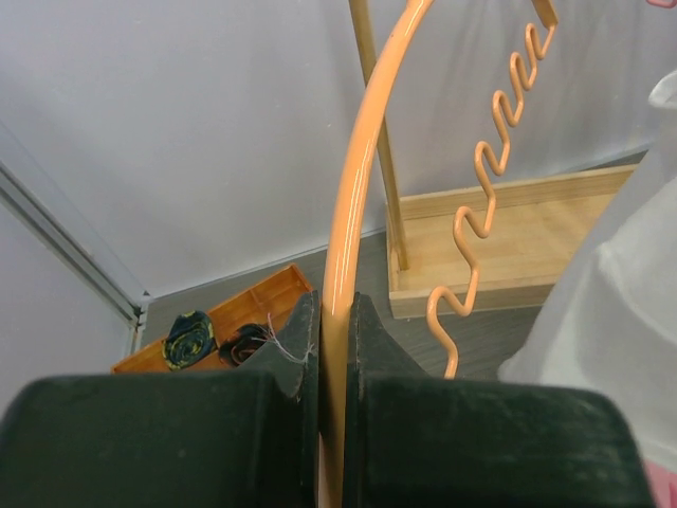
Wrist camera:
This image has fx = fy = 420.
### The spot at pixel [158, 102] and the spot at pixel [595, 177]: which one is nearer to the camera?
the spot at pixel [158, 102]

### Which of the spot at pixel [479, 132] and the spot at pixel [516, 435] is at the greater distance from the camera?
the spot at pixel [479, 132]

### How far off is the spot at pixel [595, 177] from the spot at pixel [479, 132]? In cm, please. No need to be exact.
21 centimetres

### What's the distance from my viewpoint to the spot at pixel [252, 61]? In cm, please. No need to be exact.
58 centimetres

